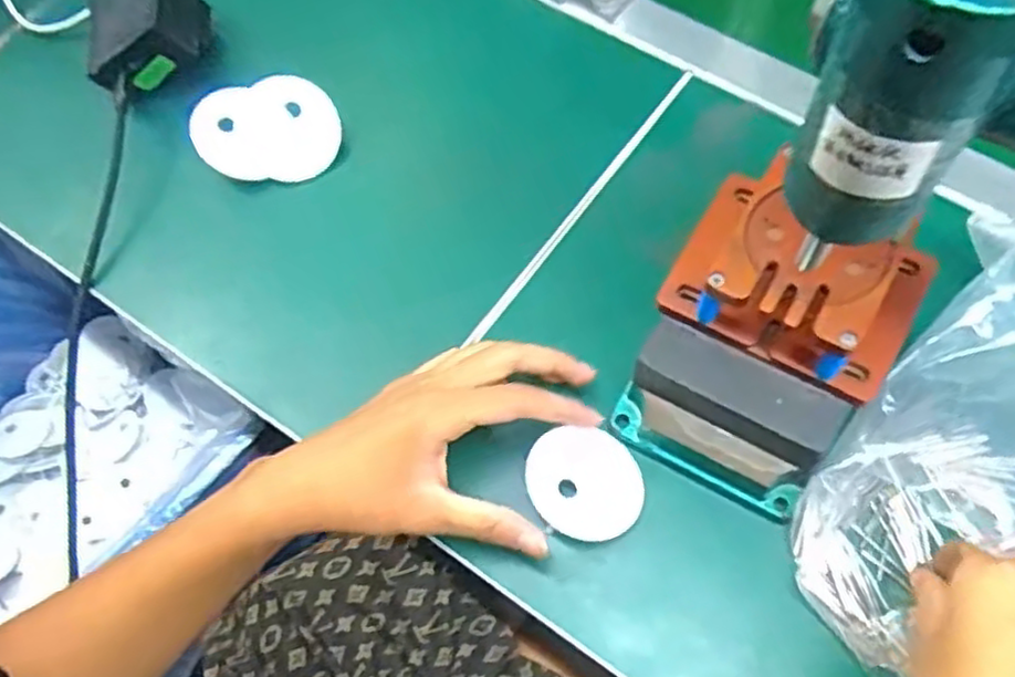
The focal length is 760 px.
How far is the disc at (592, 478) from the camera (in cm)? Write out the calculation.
Edges: (525, 486), (645, 486)
Real span ~ 6.2 cm
Apparent span = 645 - 525 = 120 px
Distance from the camera = focal length * real span / apparent span = 760 * 6.2 / 120 = 39.3 cm
